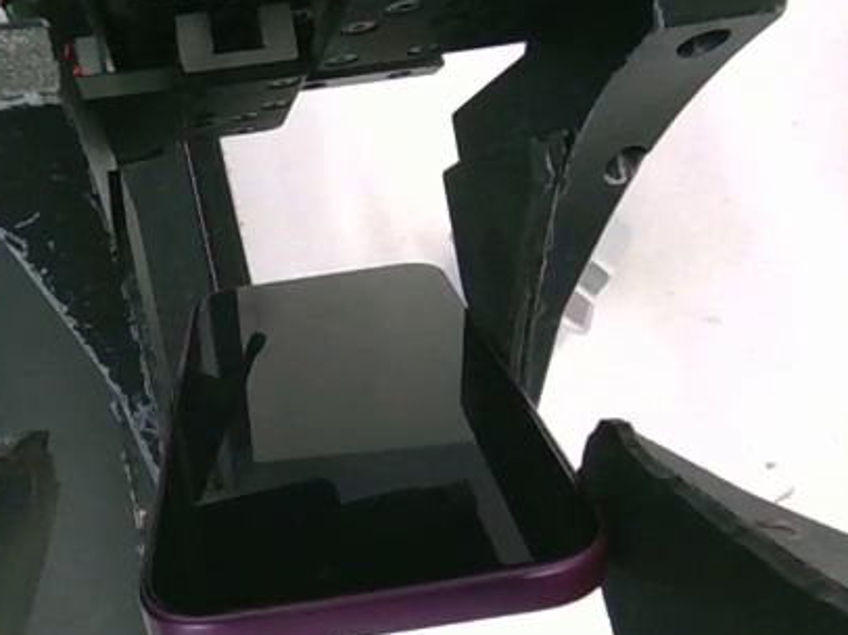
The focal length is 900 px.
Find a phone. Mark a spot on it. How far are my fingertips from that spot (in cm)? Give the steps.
Where the fingertips would meet: at (316, 444), depth ≈ 14.9 cm
Phone: at (377, 510), depth ≈ 14.3 cm
Ahead = object depth − fingertip depth = 14.3 − 14.9 = -0.6 cm
Right of the fingertips ≈ 1.0 cm
Down from the fingertips ≈ 1.0 cm
Total distance = √(ahead² + right² + down²) = √((-0.6)² + 1.0² + 1.0²) = 1.5 cm
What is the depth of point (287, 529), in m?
0.141
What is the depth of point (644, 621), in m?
0.119
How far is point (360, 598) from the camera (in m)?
0.126
